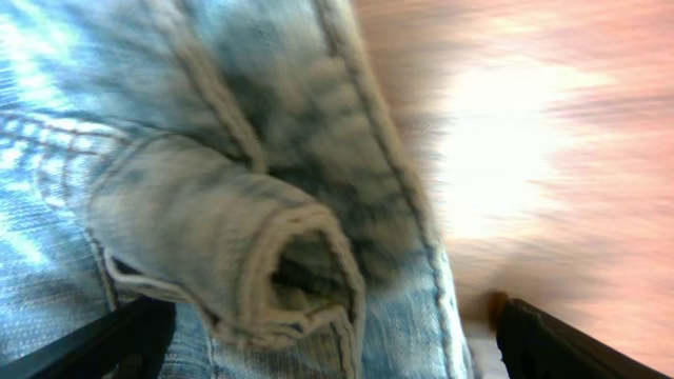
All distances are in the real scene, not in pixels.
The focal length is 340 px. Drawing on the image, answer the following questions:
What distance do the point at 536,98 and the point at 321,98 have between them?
0.058 metres

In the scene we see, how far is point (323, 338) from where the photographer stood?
100 millimetres

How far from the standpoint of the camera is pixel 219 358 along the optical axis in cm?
10.6

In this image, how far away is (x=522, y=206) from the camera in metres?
0.096

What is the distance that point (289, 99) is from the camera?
0.095 meters

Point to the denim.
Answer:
(263, 211)

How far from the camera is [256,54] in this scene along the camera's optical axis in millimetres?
94

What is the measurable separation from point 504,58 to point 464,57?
10mm

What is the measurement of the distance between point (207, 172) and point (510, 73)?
0.276 ft

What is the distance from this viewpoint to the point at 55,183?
0.097 m

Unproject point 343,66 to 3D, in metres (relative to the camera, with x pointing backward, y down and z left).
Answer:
(-0.093, -0.034, -0.002)

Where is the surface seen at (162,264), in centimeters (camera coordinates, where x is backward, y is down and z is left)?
(-8.1, 1.8, 4.2)

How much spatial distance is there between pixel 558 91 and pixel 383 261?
2.59 inches

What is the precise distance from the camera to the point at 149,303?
0.280 ft

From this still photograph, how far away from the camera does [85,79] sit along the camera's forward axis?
0.320 feet
